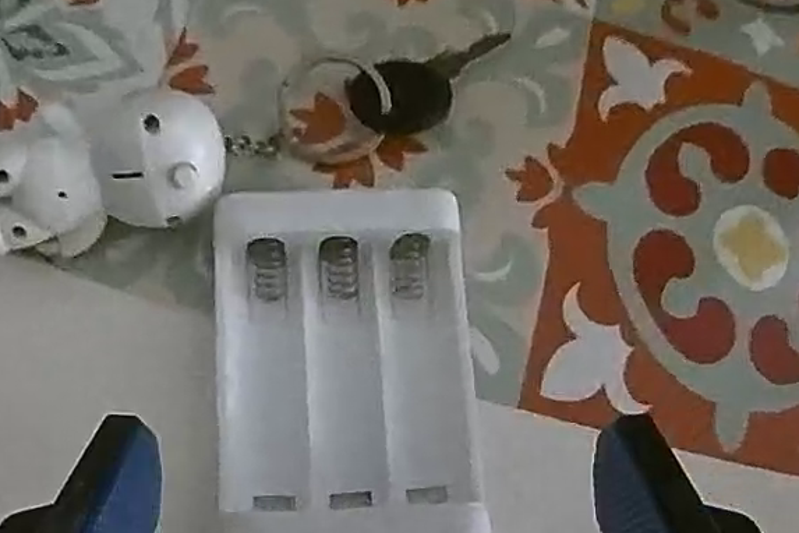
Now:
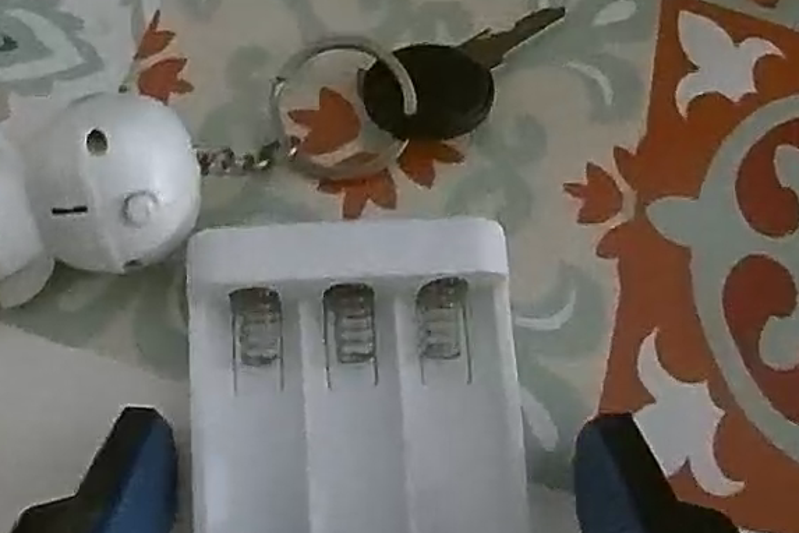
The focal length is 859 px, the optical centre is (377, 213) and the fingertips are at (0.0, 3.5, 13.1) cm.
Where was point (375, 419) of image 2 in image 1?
[358, 343]
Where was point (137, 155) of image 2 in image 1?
[182, 135]
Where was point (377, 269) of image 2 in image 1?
[361, 226]
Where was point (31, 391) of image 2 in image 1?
[78, 331]
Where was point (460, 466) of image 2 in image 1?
[424, 382]
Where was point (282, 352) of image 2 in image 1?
[286, 290]
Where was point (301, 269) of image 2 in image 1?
[303, 225]
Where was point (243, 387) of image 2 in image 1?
[255, 316]
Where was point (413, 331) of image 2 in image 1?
[387, 276]
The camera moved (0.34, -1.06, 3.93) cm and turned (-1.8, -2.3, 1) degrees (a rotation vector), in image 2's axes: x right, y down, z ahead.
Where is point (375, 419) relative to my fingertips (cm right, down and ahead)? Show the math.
Same point in image 1: (358, 343)
Lens distortion: small
Corrected for the turn = (358, 343) rotated by (1.8, 2.3, -1) degrees = (395, 316)
Parallax in y = 316 - 419 = -103 px
Pixels from centre = 316 - 213 = 103 px
Depth = (focal length * move down - pixels from centre * move ahead) / parallax = (859 * (-1.06) - 103 * 3.93) / (-103) = (-910.54 - 404.79) / (-103) = -1315.33 / (-103) = 12.8 cm
Right of the camera = (x - centre x) * depth / focal length = (375 - 377) * 12.8 / 859 = 0.0 cm
Down from the camera = (y - centre y) * depth / focal length = (419 - 213) * 12.8 / 859 = 3.1 cm
From the fingertips = (right, down, depth) - fingertips = (0.0, 3.1, 12.8) - (0.0, 3.5, 13.1) = (0.0, -0.4, -0.3) cm
Between the fingers? yes
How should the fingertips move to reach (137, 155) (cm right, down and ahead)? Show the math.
Same point in image 1: (182, 135)
Lens distortion: small
Corrected for the turn = (182, 135) rotated by (1.8, 2.3, -1) degrees = (216, 112)
Parallax in x = 216 - 137 = 79 px
Pixels from centre = 216 - 377 = -161 px
Depth = (focal length * move right - pixels from centre * move ahead) / parallax = (859 * 0.34 - (-161) * 3.93) / 79 = (292.06 - (-632.73)) / 79 = 924.79 / 79 = 11.7 cm
Right of the camera = (x - centre x) * depth / focal length = (137 - 377) * 11.7 / 859 = -3.3 cm
Down from the camera = (y - centre y) * depth / focal length = (155 - 213) * 11.7 / 859 = -0.8 cm
From the fingertips = (right, down, depth) - fingertips = (-3.3, -0.8, 11.7) - (0.0, 3.5, 13.1) = (-3.3, -4.3, -1.4) cm
Between the fingers? no
